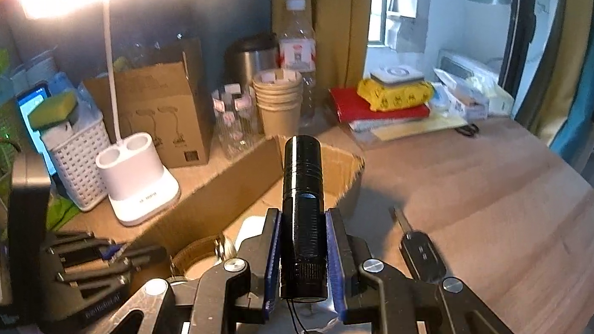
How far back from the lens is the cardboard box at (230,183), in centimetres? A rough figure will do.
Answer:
Somewhere near 28 cm.
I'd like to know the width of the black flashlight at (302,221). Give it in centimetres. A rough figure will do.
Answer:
2 cm or so.
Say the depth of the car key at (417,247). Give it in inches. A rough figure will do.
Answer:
I'd estimate 9 in.
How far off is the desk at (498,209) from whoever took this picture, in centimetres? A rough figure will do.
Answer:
The depth is 29 cm.
